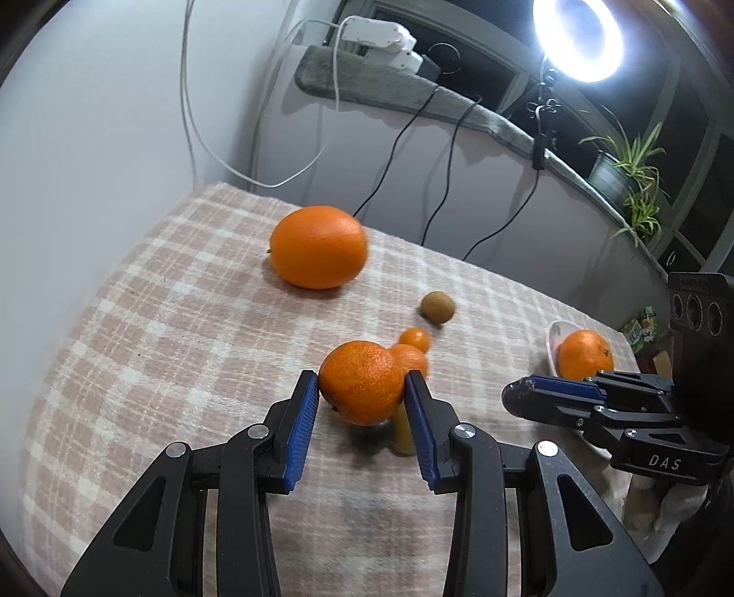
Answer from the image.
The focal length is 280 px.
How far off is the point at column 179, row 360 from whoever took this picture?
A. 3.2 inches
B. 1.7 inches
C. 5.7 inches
C. 5.7 inches
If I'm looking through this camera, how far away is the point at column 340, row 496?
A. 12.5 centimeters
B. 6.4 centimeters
A. 12.5 centimeters
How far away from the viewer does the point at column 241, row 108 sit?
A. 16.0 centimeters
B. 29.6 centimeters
B. 29.6 centimeters
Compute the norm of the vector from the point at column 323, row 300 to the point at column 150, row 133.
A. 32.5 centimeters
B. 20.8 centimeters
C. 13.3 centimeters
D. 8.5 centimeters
B. 20.8 centimeters
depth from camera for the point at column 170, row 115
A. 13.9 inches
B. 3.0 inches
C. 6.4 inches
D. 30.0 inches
C. 6.4 inches
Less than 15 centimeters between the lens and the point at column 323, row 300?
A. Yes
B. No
B. No
